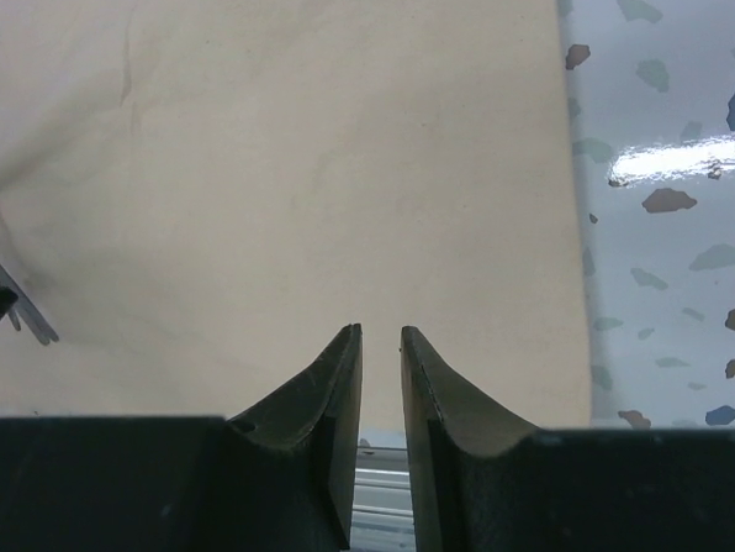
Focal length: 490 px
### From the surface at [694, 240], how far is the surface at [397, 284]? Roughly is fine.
~15 cm

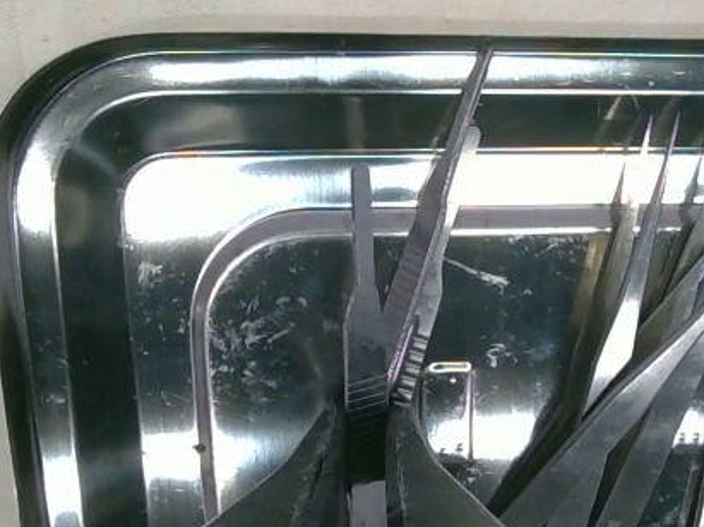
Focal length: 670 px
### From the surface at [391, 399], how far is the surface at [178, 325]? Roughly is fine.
~5 cm

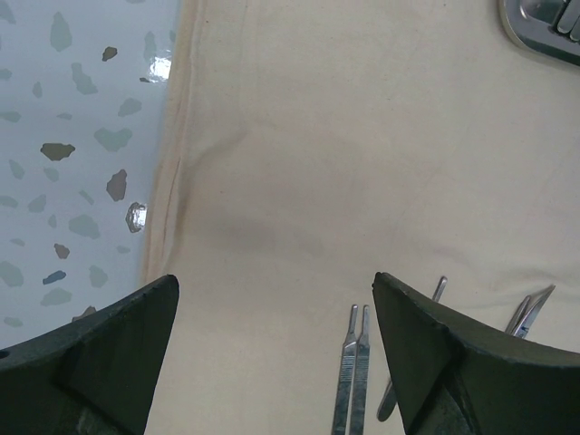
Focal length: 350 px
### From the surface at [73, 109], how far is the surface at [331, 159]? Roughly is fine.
~16 cm

